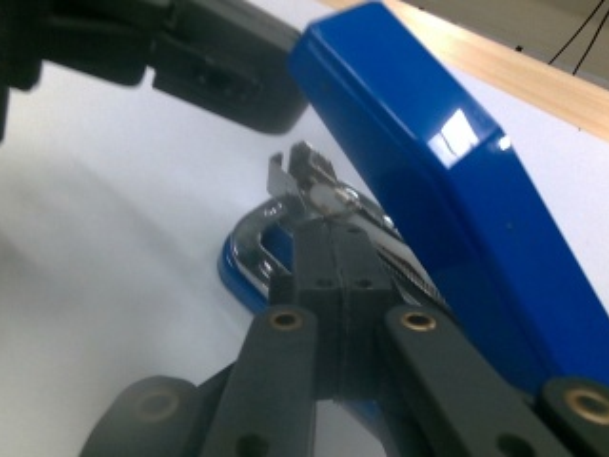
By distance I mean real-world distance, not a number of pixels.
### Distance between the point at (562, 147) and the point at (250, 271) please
About 17.0 centimetres, straight-line.

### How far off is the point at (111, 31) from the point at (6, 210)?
Straight line: 11.2 centimetres.

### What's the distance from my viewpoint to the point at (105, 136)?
18.2 centimetres, roughly.

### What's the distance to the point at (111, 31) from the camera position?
Roughly 7.6 centimetres from the viewpoint.

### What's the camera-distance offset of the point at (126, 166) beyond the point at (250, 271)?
By about 4.4 centimetres.

